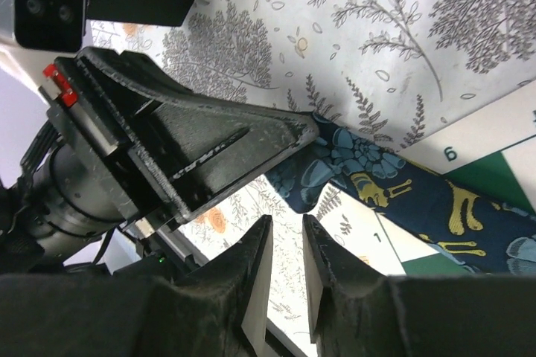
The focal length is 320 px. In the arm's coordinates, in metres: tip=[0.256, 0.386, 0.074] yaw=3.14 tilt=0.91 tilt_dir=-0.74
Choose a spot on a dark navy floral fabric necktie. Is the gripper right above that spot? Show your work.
Dark navy floral fabric necktie: at (493, 238)
Going straight down, the gripper lands at: (352, 192)
Offset right in the image ≈ 0.073 m
Offset up in the image ≈ -0.005 m
Image right, in the arm's axes = (cos(yaw), sin(yaw)) = (cos(3.14), sin(3.14)) = (-1.000, 0.002)
Image up, in the arm's axes = (-sin(yaw), cos(yaw)) = (-0.002, -1.000)
Move = offset right · image right + offset up · image up = 0.073 · (-1.000, 0.002) + (-0.005) · (-0.002, -1.000) = (-0.073, 0.005) m
New position = tip + move = (0.256, 0.386) + (-0.073, 0.005) = (0.183, 0.391) m
Distance to move = √((-0.073)² + 0.005²) = 0.073 m
Lined up (within 0.02 m)? 0.073 ≥ 0.02, so no
